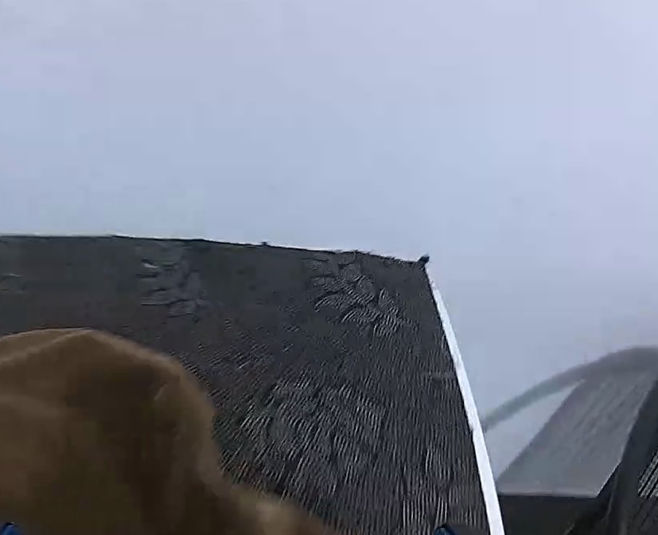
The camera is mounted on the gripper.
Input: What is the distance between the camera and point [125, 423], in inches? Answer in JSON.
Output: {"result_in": 9.1}
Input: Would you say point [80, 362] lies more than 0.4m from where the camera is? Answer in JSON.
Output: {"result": false}
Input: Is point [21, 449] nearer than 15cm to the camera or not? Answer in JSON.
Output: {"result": false}
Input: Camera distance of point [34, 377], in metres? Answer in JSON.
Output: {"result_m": 0.243}
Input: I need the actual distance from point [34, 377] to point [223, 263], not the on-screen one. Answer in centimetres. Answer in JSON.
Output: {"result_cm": 19.5}
